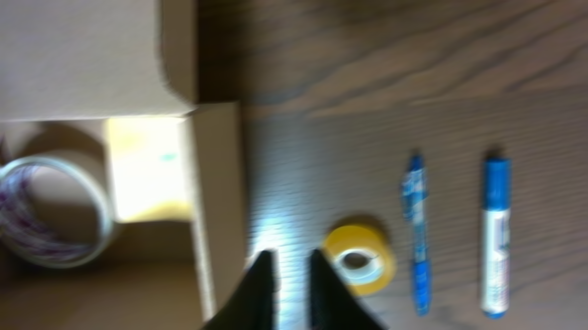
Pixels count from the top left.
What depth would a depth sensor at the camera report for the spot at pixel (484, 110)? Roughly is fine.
0.22 m.

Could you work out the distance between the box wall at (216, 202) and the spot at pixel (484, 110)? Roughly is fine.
0.20 m.

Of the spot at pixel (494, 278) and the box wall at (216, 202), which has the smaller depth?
The box wall at (216, 202).

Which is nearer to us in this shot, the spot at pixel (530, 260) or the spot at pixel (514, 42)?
The spot at pixel (514, 42).

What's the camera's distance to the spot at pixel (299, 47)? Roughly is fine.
0.21 m.

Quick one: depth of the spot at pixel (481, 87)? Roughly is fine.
0.21 m.

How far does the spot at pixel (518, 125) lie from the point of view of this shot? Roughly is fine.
0.22 m.

